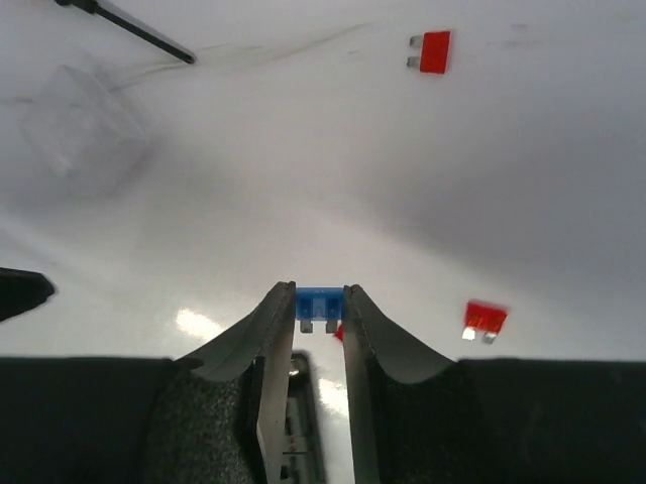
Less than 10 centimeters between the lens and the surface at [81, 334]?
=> Nope
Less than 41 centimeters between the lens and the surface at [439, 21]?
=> Yep
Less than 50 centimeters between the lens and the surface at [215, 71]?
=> Yep
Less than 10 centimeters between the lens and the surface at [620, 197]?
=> Nope
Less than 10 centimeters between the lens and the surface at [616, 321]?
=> Nope
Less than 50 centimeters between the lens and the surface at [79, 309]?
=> Yep
